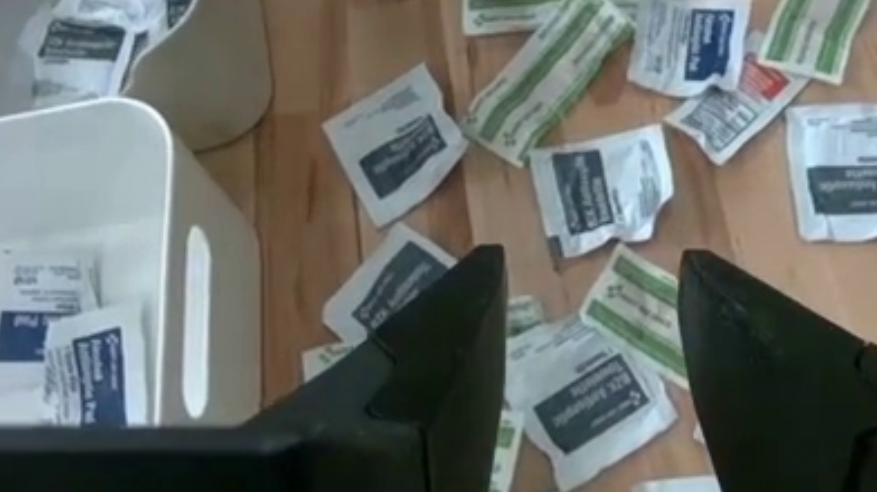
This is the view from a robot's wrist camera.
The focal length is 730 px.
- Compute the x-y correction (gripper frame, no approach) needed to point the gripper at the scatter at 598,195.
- 1.3 cm to the right / 5.2 cm down
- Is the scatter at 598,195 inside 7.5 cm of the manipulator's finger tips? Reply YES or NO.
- NO
